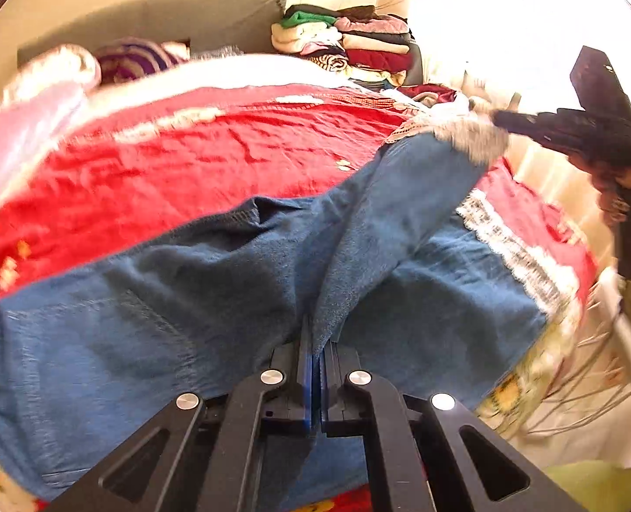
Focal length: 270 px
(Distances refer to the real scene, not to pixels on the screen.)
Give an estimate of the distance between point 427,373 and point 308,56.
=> 177.7 cm
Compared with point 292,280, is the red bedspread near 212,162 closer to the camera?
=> No
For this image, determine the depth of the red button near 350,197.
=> Not in the image
